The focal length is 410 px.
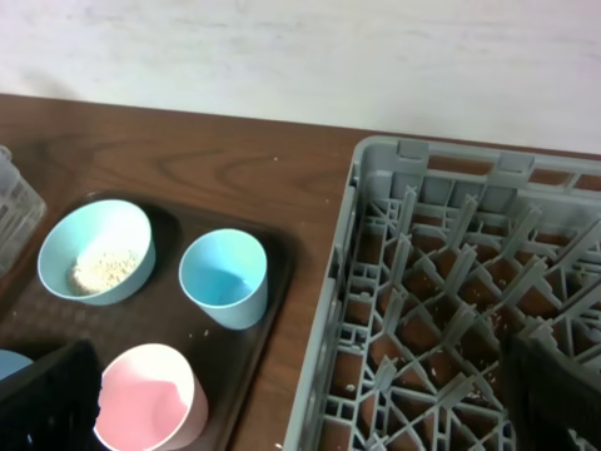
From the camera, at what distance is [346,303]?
1.304 feet

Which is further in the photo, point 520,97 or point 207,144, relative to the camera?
point 207,144

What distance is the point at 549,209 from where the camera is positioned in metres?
0.413

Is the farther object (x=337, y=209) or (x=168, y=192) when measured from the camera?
(x=168, y=192)

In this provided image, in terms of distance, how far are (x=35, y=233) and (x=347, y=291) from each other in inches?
15.21

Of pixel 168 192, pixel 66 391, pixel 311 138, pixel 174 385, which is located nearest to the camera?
pixel 66 391

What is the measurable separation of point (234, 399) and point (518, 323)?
271 mm

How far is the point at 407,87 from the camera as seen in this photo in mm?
487

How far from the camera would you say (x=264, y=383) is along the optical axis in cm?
37.6

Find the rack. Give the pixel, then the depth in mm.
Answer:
[483, 288], 403 mm

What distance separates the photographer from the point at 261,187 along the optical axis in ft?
1.676

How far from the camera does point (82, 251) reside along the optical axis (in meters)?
0.458

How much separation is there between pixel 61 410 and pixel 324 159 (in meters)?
0.473

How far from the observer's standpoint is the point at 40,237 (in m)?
0.487

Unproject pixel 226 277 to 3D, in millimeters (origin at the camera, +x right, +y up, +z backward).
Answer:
(-75, -52, -406)

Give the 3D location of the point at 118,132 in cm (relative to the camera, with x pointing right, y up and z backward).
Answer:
(-26.9, 13.8, -59.0)

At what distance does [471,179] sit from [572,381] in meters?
0.365

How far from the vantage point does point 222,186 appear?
517 mm
